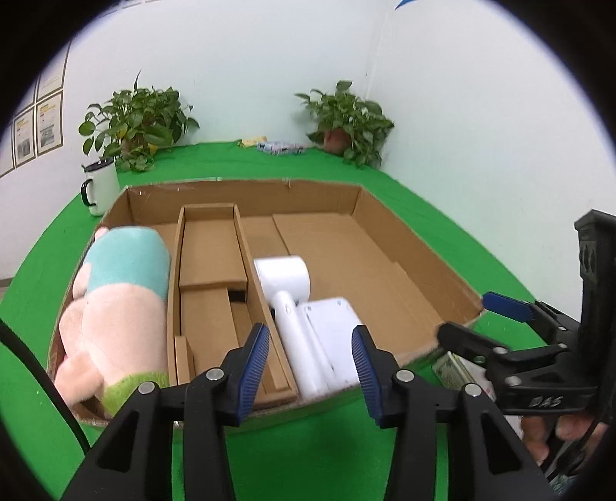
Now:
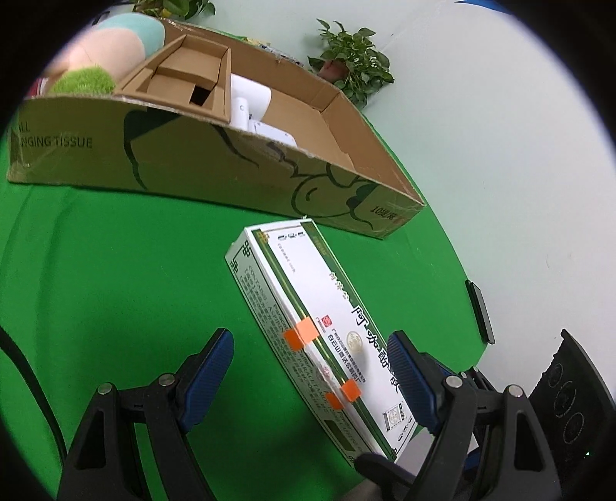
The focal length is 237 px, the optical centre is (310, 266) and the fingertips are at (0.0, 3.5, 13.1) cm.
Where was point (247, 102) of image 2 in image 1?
[288, 294]
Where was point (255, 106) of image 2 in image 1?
[297, 289]
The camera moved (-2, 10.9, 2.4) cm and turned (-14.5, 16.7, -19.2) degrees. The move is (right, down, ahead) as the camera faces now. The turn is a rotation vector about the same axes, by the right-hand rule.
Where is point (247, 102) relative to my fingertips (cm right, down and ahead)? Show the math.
Match in image 1: (288, 294)
Lens distortion: too large to triangulate
Estimated depth ≈ 17.8 cm
Right of the camera ≈ -6.0 cm
Down from the camera ≈ -15.5 cm
From the fingertips = (right, down, depth) - fingertips = (-6.0, -15.5, 17.8) - (0.0, 3.5, 13.1) = (-6.0, -19.0, 4.7) cm
Would the fingertips close on that exact spot? no
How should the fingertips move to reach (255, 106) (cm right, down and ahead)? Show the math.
Match in image 1: (297, 289)
Lens distortion: too large to triangulate
Estimated depth ≈ 18.7 cm
Right of the camera ≈ -5.4 cm
Down from the camera ≈ -15.6 cm
From the fingertips = (right, down, depth) - fingertips = (-5.4, -15.6, 18.7) - (0.0, 3.5, 13.1) = (-5.4, -19.1, 5.6) cm
Would the fingertips close on that exact spot? no
